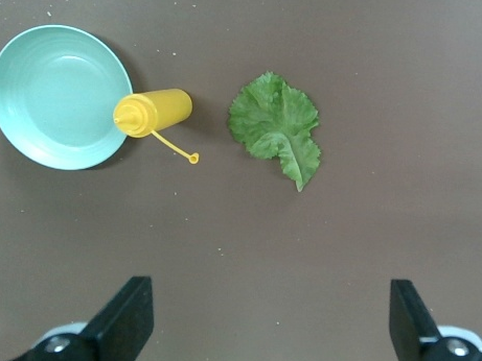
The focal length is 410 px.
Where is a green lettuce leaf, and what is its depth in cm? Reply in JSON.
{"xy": [272, 114], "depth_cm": 56.5}
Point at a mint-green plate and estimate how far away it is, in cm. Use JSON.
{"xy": [59, 82], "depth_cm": 56.4}
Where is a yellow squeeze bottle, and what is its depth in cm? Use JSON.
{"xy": [142, 114], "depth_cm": 42.6}
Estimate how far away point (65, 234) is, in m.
0.613
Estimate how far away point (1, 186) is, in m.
0.601
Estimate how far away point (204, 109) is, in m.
0.574
